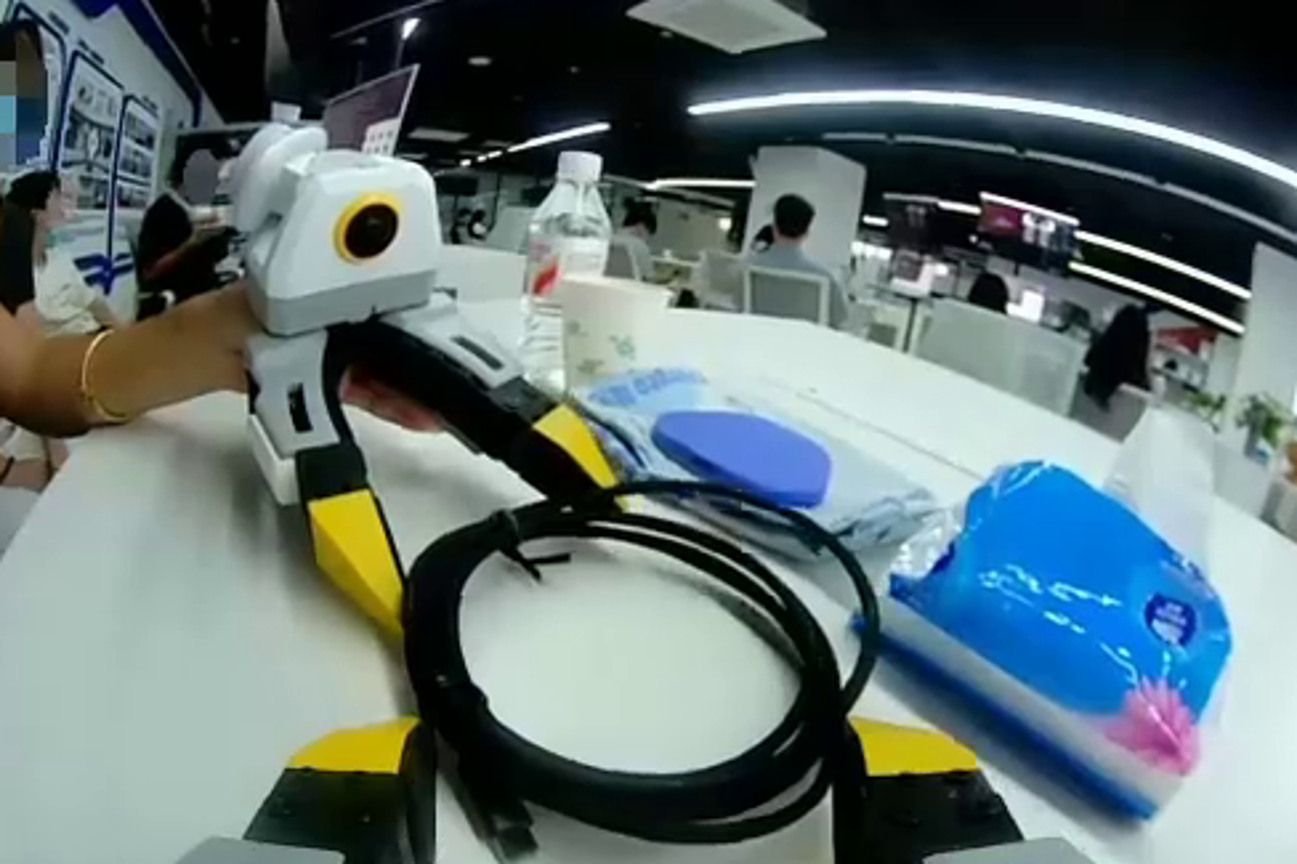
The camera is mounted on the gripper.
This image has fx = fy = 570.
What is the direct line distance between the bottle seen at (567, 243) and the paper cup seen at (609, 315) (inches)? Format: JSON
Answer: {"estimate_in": 3.3}
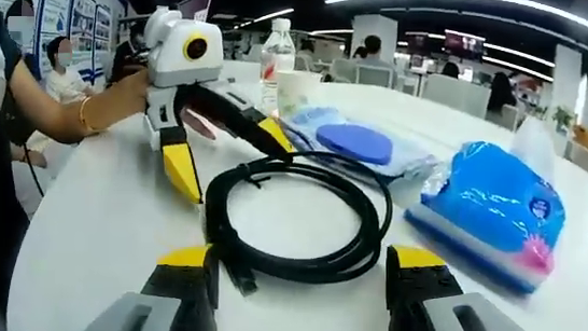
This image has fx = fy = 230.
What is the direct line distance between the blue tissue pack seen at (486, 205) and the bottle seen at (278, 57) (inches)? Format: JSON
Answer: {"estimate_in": 14.4}
